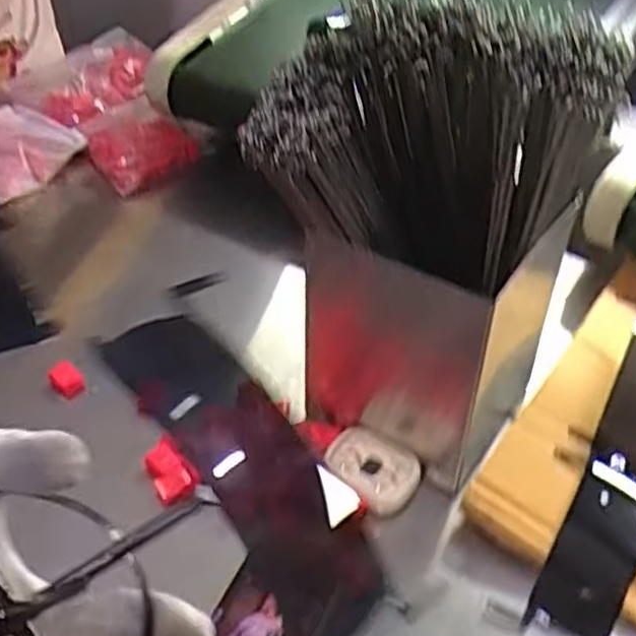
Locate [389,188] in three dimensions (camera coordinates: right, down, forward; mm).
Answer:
(52, -93, 588)

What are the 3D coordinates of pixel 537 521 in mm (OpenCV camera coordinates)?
(168, 156, 621)

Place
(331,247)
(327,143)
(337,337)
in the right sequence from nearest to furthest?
(327,143) → (331,247) → (337,337)

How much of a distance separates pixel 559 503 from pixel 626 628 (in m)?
0.10

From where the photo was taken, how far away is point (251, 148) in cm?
53.7

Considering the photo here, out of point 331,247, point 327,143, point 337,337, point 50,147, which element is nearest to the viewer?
point 327,143

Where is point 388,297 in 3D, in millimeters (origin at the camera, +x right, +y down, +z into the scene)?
(56, -16, 642)

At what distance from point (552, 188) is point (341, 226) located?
0.15 meters

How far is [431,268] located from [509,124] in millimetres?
115

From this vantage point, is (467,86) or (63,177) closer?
(467,86)

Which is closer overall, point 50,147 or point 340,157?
point 340,157

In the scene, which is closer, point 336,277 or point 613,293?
point 336,277

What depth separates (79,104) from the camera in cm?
102.7

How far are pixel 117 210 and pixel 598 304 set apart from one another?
0.58 metres

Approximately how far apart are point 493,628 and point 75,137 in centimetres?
70.3

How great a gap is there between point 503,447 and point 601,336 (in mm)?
140

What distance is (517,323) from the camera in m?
0.72

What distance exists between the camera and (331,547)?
0.65 m

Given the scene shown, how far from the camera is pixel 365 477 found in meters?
0.66

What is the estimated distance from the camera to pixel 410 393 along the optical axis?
0.69 meters

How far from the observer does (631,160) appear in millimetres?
840

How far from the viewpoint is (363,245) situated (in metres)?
0.60

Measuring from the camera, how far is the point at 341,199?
0.57m
